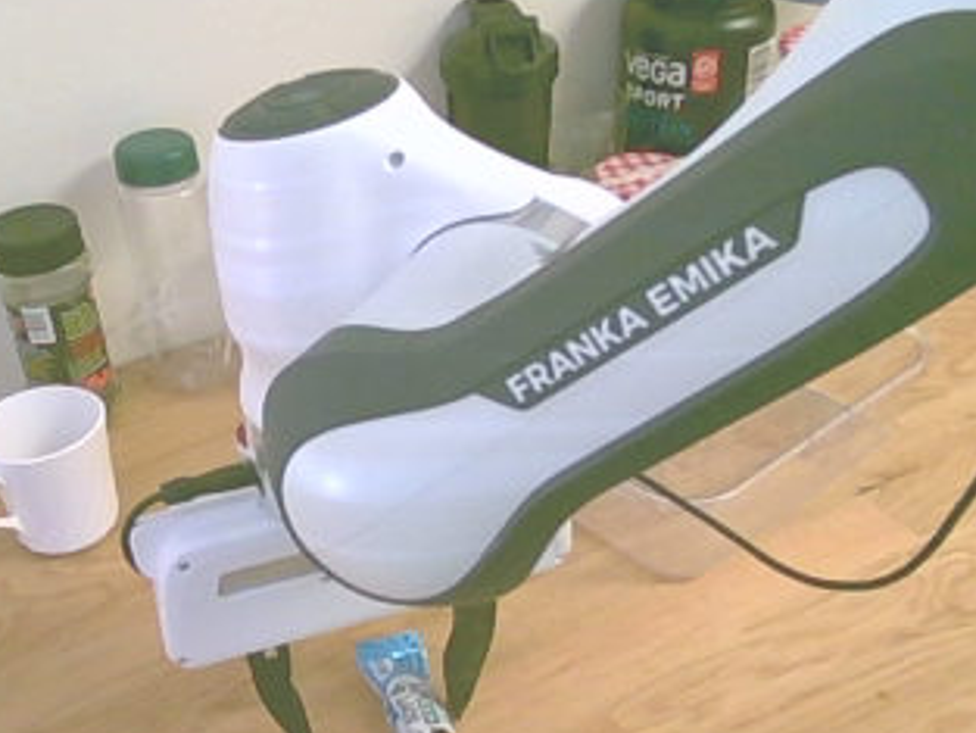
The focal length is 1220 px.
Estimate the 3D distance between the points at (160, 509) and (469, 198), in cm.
19.7
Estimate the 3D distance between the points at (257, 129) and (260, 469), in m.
0.149
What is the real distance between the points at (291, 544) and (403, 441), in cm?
20.3
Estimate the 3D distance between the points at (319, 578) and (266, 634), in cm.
3.8
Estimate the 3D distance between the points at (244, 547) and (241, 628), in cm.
4.8
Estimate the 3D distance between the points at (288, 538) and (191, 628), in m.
0.062
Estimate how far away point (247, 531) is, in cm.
52.7
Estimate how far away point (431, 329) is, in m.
0.353
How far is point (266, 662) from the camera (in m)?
0.584
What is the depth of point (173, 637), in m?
0.548
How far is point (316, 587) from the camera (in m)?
0.556
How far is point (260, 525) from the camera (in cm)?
52.8
